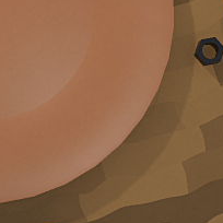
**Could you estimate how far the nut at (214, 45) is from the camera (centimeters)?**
Depth: 32.4 cm.

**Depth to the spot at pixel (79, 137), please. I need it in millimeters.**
Around 309 mm.

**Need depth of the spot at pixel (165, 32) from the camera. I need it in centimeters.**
That's 31.4 cm.

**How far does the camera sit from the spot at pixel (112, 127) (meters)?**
Depth: 0.309 m.

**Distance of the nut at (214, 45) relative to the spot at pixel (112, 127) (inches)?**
Approximately 3.3 in.

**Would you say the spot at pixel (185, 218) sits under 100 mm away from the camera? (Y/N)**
N

